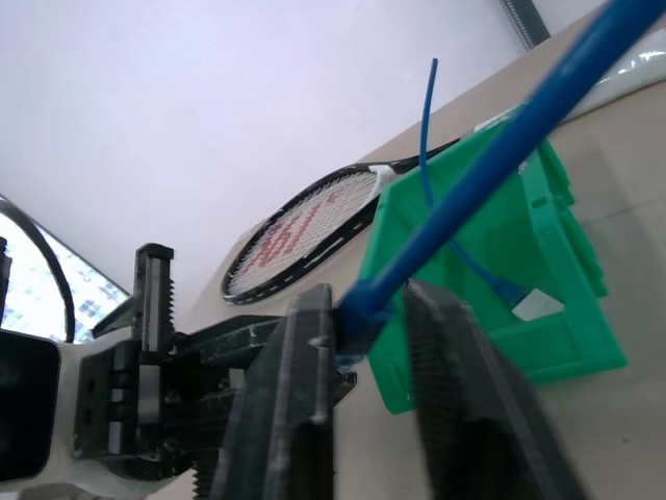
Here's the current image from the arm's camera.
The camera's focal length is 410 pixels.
> the depth at point column 313, row 186?
Depth: 71.9 centimeters.
> In this picture, how far from the camera is point column 389, row 363?
It's about 21.5 centimeters away.
> Of the two, point column 212, row 460 and point column 158, row 50, which one is farther back?
Point column 158, row 50 is further.
> How far is point column 389, row 363 located from point column 301, row 95?
~73.8 centimeters
> quick check: point column 461, row 249 or point column 250, row 248 closer to cam?
Going with point column 461, row 249.
